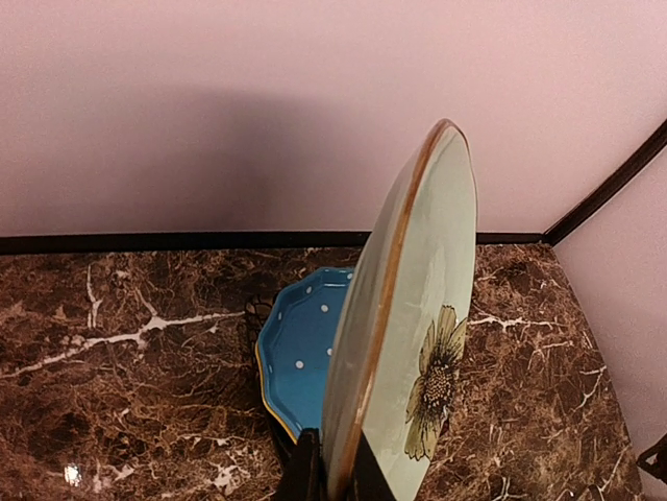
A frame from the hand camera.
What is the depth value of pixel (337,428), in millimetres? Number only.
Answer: 69
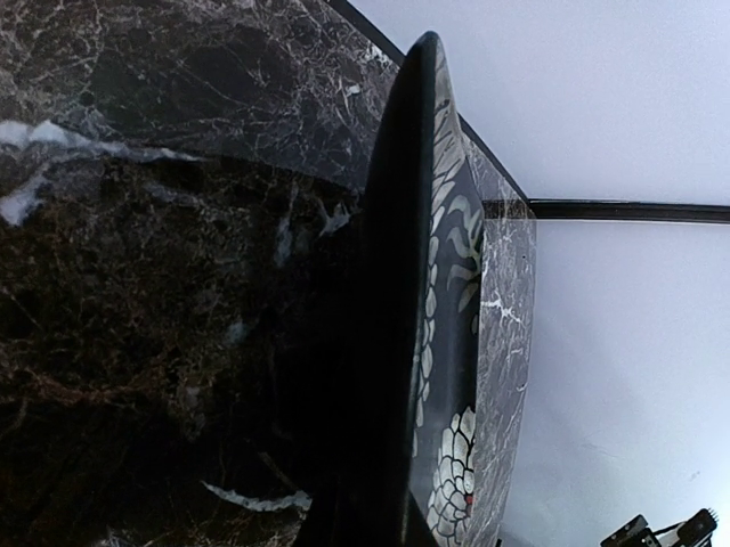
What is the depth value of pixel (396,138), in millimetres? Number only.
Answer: 69
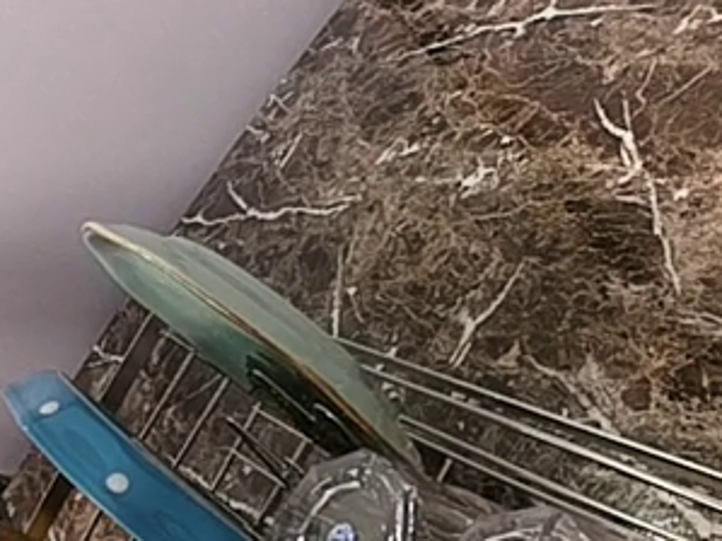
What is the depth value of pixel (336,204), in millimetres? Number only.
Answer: 646
